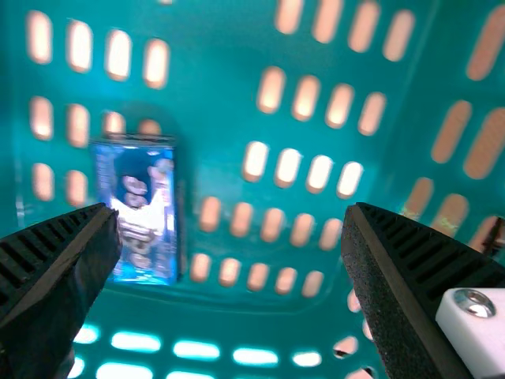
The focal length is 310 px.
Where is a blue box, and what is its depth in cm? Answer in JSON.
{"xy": [136, 165], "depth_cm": 14.3}
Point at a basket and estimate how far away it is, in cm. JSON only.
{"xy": [308, 110], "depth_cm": 15.6}
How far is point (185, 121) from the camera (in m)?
0.156
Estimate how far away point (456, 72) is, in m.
0.127
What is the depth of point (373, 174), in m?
0.169
